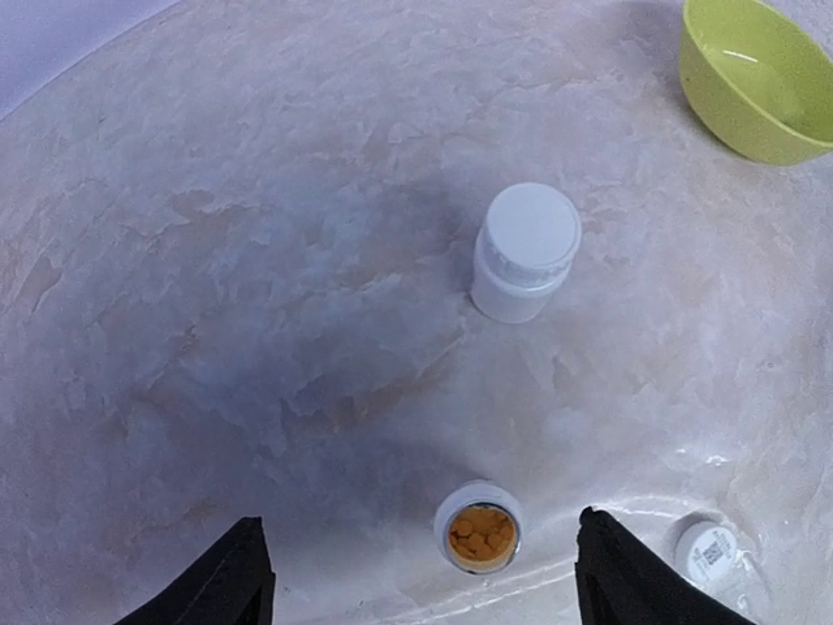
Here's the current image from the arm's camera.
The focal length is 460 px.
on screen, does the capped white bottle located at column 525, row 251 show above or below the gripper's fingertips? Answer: The capped white bottle located at column 525, row 251 appears above the gripper's fingertips in the photo.
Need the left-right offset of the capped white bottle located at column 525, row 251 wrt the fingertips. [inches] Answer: About 1.2 in to the right.
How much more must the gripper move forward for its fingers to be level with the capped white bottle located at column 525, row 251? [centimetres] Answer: 6.1 cm forward.
